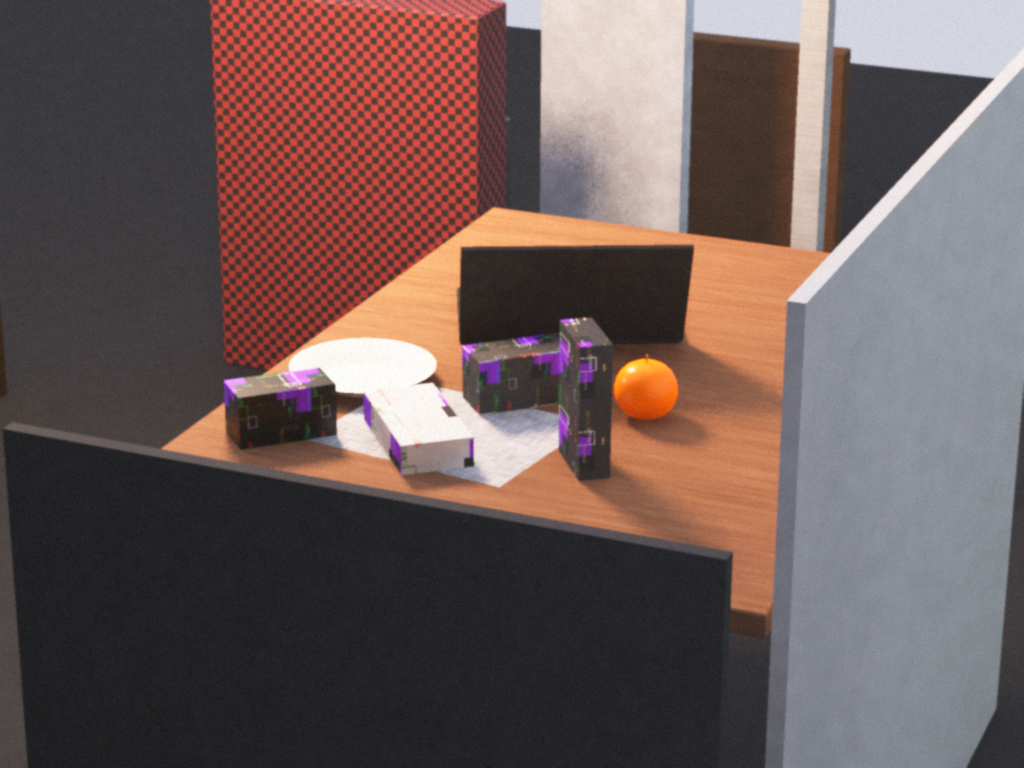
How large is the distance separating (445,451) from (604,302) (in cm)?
43.5

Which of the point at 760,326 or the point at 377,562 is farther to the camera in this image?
the point at 760,326

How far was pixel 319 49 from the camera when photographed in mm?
5032

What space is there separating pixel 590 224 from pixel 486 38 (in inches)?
41.12

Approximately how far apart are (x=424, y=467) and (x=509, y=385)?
0.220 metres

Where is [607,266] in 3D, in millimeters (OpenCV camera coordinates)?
(124, -153, 3389)

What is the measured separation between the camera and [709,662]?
2609mm

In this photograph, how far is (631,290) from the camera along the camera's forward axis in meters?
3.429

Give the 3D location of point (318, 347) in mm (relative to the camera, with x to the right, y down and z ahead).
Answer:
(-256, -48, 3439)

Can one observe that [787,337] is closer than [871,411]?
Yes

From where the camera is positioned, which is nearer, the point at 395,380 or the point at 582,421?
the point at 582,421

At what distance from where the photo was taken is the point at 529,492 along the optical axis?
306.2 centimetres

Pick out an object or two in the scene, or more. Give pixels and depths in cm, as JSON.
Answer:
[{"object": "laptop", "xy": [574, 288], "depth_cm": 342.2}, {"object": "plate", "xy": [367, 364], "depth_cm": 342.9}]

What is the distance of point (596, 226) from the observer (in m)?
3.980

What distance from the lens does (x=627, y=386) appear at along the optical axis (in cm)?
323.5

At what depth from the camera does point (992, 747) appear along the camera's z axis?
12.876 ft

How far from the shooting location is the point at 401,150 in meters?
5.039

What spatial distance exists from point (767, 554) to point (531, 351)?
51.5 cm
